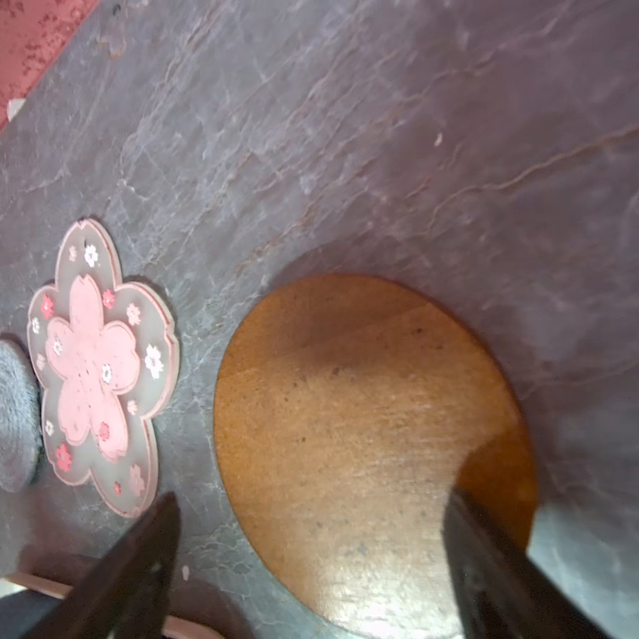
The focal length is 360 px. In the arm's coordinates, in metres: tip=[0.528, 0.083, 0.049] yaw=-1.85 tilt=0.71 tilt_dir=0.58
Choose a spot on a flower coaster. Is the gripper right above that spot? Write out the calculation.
Flower coaster: at (102, 342)
Where the gripper would land: (347, 483)
Offset right in the image ≈ -0.155 m
Offset up in the image ≈ 0.033 m
Image right, in the arm's axes = (cos(yaw), sin(yaw)) = (cos(-1.85), sin(-1.85)) = (-0.276, -0.961)
Image up, in the arm's axes = (-sin(yaw), cos(yaw)) = (0.961, -0.276)
Move = offset right × image right + offset up × image up = -0.155 × (-0.276, -0.961) + 0.033 × (0.961, -0.276) = (0.074, 0.140) m
New position = tip + move = (0.528, 0.083) + (0.074, 0.140) = (0.602, 0.223) m
Distance to move = √(0.074² + 0.140²) = 0.158 m
Lined up (within 0.02 m)? 0.158 ≥ 0.02, so no
